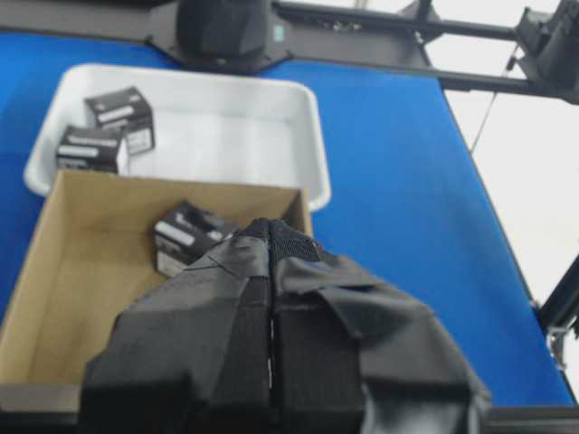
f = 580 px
Prompt: At which pixel can you see any tray, and how far away, in metres?
Response: <217, 136>, 0.69 m

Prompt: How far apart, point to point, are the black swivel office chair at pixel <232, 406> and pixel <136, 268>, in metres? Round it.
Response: I can't answer that: there isn't a black swivel office chair in the photo.

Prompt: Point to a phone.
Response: I can't spot any phone.

